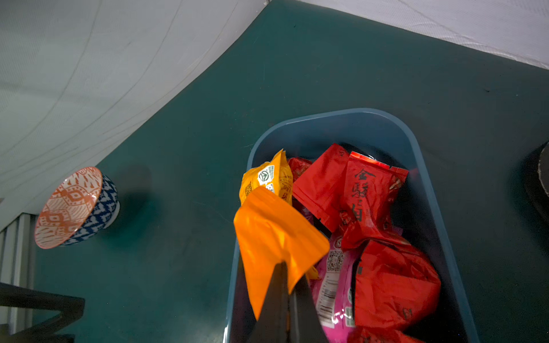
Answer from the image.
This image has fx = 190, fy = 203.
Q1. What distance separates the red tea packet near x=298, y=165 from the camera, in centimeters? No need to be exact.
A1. 23 centimetres.

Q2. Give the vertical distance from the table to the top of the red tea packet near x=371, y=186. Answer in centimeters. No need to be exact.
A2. 7 centimetres.

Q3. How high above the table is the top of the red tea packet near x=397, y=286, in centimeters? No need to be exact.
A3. 8 centimetres.

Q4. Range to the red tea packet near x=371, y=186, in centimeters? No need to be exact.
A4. 17 centimetres.

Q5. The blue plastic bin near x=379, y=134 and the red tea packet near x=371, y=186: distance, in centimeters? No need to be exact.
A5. 7 centimetres.

